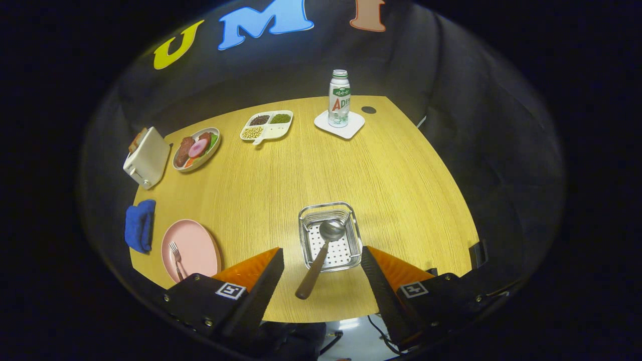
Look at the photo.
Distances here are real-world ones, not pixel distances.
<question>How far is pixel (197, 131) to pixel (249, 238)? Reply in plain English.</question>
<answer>Just about 60.1 cm.</answer>
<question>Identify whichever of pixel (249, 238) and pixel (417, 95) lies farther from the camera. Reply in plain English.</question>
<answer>I'd go with pixel (417, 95).</answer>
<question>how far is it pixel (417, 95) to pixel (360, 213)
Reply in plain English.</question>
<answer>68.2 cm or so.</answer>
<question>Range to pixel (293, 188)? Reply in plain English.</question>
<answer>It's 34.9 cm away.</answer>
